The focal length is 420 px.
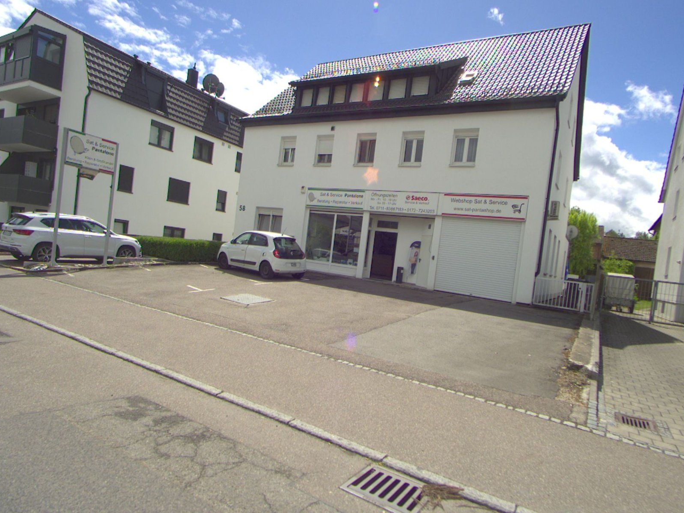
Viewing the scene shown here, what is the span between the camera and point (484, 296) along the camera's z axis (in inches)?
596

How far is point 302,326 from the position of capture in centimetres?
811

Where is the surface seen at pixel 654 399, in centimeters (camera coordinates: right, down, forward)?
(436, 192, 580)

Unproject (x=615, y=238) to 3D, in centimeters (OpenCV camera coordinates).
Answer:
(2808, -175, 4319)

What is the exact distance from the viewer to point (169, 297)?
32.9 ft

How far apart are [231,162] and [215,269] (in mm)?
14686

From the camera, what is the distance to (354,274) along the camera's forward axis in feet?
59.2

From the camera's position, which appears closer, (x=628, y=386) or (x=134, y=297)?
(x=628, y=386)

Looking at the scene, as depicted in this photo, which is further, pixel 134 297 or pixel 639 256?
pixel 639 256

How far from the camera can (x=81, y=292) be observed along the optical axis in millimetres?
9812

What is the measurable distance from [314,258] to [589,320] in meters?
11.5

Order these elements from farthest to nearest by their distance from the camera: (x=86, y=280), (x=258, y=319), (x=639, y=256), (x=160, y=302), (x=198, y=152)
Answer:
1. (x=639, y=256)
2. (x=198, y=152)
3. (x=86, y=280)
4. (x=160, y=302)
5. (x=258, y=319)

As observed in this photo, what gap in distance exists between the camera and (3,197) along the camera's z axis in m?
21.8

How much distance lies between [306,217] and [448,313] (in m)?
10.1

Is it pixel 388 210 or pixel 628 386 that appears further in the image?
pixel 388 210

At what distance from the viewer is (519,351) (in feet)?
24.4

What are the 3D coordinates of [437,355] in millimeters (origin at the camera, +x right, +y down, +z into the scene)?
(1552, 1553, 6808)

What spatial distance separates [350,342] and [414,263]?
10469 mm

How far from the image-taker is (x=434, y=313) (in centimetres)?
1065

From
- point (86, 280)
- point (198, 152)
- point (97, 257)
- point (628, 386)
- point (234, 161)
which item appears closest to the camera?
point (628, 386)

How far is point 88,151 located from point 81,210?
9258mm

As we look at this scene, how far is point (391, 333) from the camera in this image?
8.10 meters

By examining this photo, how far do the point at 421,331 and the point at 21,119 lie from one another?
75.3 feet
